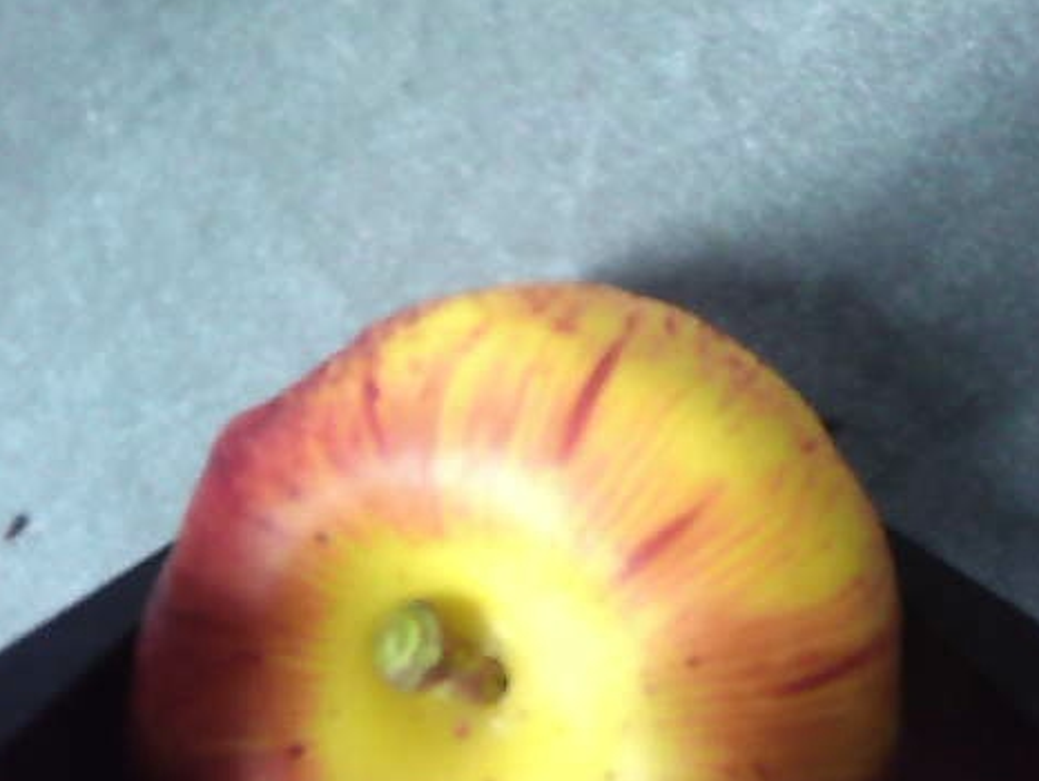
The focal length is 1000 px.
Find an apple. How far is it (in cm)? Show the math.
Position in the image: (538, 590)
Opposite edges: (170, 558), (890, 558)
Size in the image = 890 - 170 = 720 px
Physical size: about 5.8 cm
Distance from the camera = focal length * physical size / size in the image = 1000 * 5.8 / 720 = 8.1 cm
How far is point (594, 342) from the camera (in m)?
0.079
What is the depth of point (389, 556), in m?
0.076
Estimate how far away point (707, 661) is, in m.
0.071
